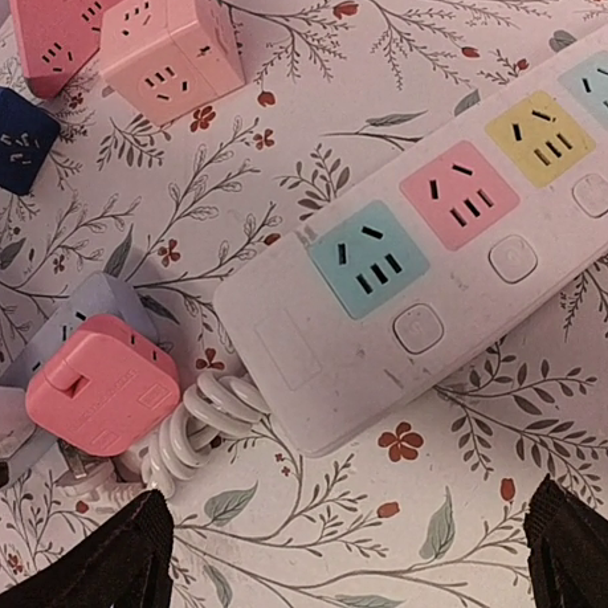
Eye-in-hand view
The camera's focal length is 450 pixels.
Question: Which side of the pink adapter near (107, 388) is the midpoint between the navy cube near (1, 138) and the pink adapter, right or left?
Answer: left

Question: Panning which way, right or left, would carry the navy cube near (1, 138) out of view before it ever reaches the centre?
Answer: right

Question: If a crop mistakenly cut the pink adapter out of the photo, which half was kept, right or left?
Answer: right

